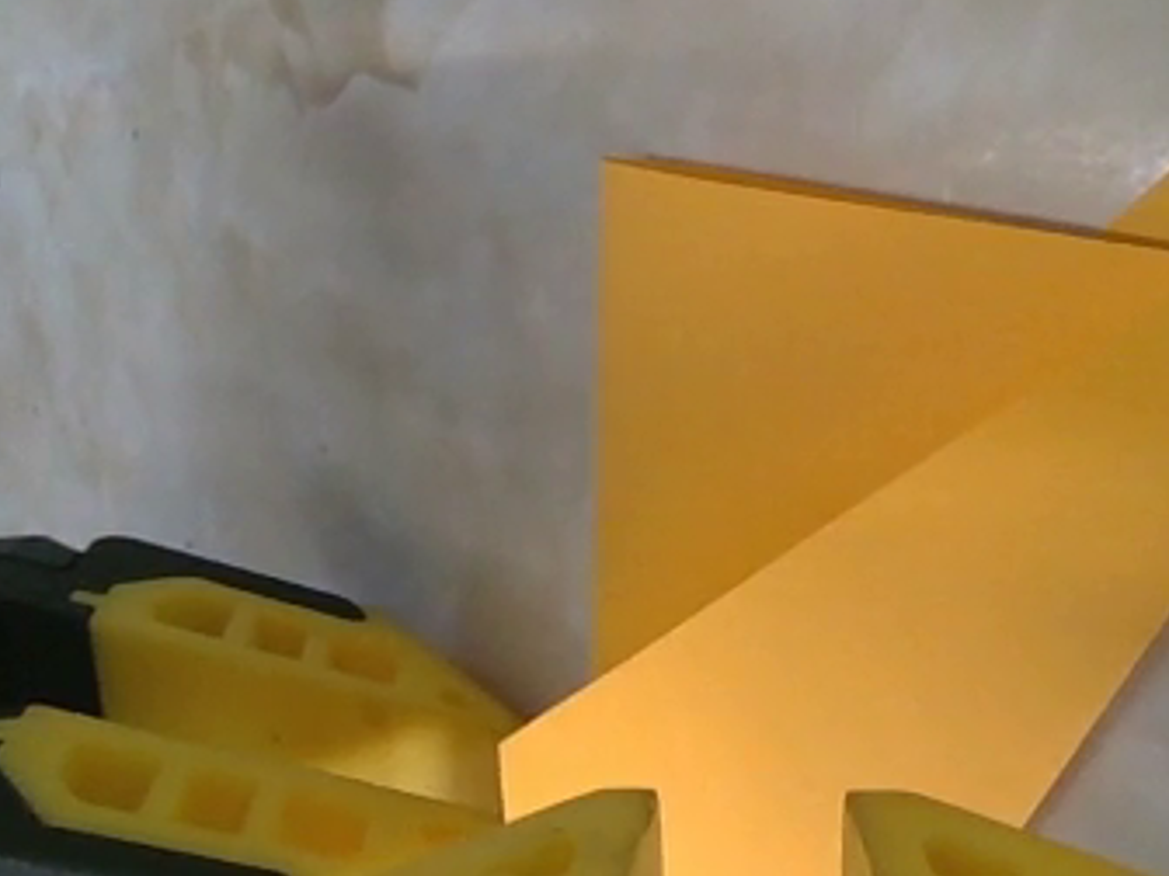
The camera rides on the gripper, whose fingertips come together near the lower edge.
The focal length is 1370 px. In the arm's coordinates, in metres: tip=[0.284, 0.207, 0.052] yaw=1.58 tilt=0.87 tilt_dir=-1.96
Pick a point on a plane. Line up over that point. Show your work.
Plane: pixel (920, 502)
Spot straight below the gripper: (1081, 699)
Gap right in the image ≈ -0.015 m
Gap up in the image ≈ 0.016 m
Image right, in the arm's axes = (cos(yaw), sin(yaw)) = (cos(1.58), sin(1.58)) = (-0.009, 1.000)
Image up, in the arm's axes = (-sin(yaw), cos(yaw)) = (-1.000, -0.009)
Move = gap right * image right + gap up * image up = -0.015 * (-0.009, 1.000) + 0.016 * (-1.000, -0.009) = (-0.016, -0.015) m
New position = tip + move = (0.284, 0.207) + (-0.016, -0.015) = (0.268, 0.192) m
Length of the move = sqrt((-0.016)^2 + (-0.015)^2) = 0.022 m
Lined up already (within 0.02 m)? 0.022 >= 0.02, so no
